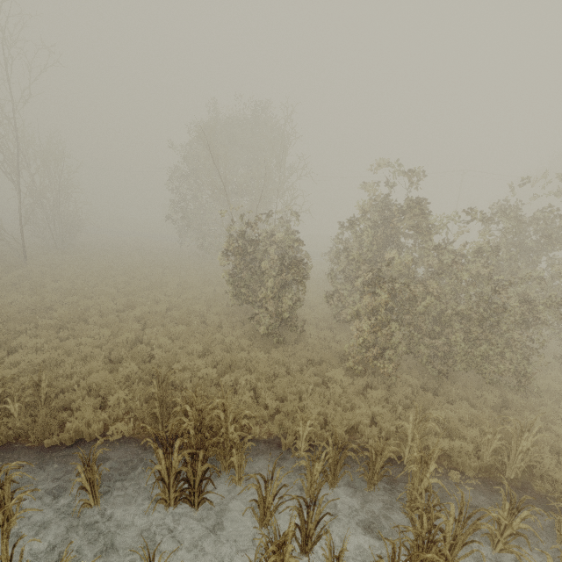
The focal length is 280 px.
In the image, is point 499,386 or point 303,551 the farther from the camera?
point 499,386

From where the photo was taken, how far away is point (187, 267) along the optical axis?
22.8 m

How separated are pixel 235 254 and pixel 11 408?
291 inches

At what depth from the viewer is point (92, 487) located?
495 centimetres

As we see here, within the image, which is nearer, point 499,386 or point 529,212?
point 499,386

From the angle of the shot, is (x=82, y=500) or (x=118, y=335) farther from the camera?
(x=118, y=335)

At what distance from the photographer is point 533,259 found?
1041 cm

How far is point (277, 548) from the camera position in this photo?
3680 millimetres

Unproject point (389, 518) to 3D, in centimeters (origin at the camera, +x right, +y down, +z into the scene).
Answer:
(206, 451, 534)

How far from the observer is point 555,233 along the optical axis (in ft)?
33.2

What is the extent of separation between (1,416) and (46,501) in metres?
2.27

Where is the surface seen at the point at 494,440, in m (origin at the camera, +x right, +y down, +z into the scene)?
(4.73, 3.53, 6.22)

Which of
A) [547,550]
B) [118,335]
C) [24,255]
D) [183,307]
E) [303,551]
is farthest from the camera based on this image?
[24,255]

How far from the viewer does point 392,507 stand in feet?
18.1

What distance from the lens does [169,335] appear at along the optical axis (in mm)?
11297

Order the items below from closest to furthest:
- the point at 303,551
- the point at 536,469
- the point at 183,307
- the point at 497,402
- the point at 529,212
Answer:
the point at 303,551, the point at 536,469, the point at 497,402, the point at 183,307, the point at 529,212

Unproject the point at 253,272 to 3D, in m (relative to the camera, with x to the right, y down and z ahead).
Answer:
(-1.11, -0.34, 11.29)

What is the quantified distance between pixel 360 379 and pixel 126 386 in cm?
698

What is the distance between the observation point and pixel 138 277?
18531 mm

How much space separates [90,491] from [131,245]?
28.6m

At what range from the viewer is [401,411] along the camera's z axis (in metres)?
7.61
